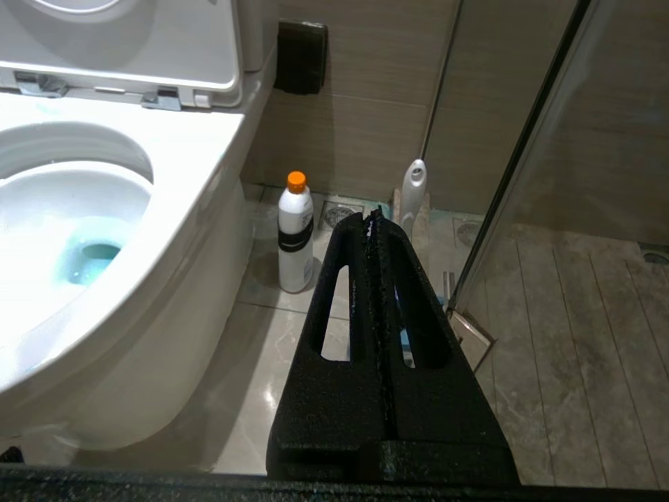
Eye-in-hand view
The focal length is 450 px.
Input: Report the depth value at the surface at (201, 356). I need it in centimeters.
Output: 75.7 cm
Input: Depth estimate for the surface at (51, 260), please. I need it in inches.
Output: 24.8 in
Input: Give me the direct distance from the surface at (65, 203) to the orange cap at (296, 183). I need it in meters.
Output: 0.345 m
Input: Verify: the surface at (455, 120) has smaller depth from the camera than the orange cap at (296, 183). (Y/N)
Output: N
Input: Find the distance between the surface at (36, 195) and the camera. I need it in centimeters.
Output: 61.5 cm
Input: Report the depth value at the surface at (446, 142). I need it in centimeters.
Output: 90.1 cm
